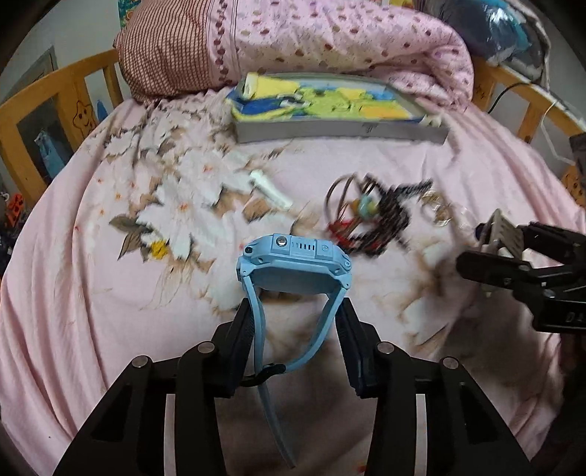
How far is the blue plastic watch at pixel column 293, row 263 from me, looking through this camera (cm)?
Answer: approx. 10.6 centimetres
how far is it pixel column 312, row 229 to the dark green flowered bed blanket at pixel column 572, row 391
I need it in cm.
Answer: not in frame
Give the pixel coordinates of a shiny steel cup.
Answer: not in view
